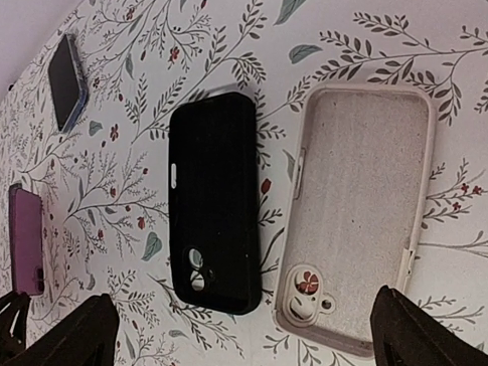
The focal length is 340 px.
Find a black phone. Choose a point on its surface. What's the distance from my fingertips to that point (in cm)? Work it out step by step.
Where the fingertips would meet: at (242, 315), depth ~ 9.3 cm
Black phone: at (212, 131), depth ~ 24.5 cm
Ahead = object depth - fingertip depth = 24.5 - 9.3 = 15.2 cm
Right of the fingertips ~ -1.9 cm
Down from the fingertips ~ -5.9 cm
Total distance = sqrt(ahead**2 + right**2 + down**2) = sqrt(15.2**2 + (-1.9)**2 + (-5.9)**2) = 16.4 cm
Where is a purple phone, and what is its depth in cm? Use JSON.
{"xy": [25, 204], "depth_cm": 42.6}
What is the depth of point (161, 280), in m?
0.271
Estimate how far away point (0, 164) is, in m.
0.640
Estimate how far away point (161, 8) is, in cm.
31.5
